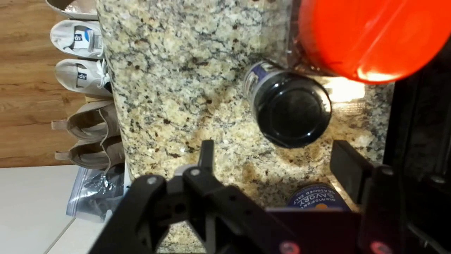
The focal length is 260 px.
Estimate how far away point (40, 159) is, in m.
1.19
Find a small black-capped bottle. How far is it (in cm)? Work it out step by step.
Location: (290, 108)
Opposite edges: (269, 140), (298, 74)
Apparent size = √((298 - 269)² + (140 - 74)²) = 72 px
Real size ≈ 4.1 cm
Depth = focal length × real size / apparent size = 260 × 4.1 / 72 = 14.8 cm
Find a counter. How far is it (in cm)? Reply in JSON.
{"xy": [169, 88], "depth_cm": 25.4}
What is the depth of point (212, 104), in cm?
25.9
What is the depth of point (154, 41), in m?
0.24
